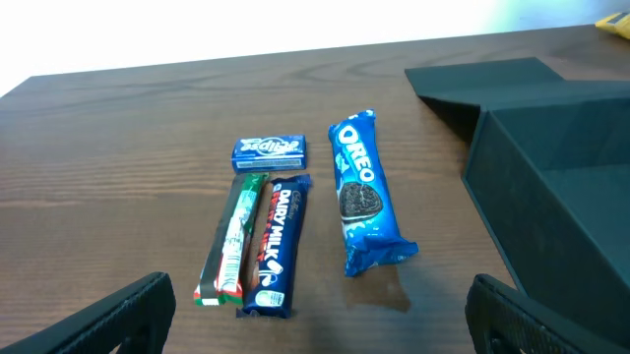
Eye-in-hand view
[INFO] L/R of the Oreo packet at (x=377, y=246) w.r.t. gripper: right
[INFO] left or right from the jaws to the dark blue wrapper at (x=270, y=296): left
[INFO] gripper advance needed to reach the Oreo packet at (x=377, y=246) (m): 0.114
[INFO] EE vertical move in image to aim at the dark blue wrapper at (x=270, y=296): down
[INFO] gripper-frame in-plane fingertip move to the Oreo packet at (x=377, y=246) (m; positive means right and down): [0.043, 0.073]
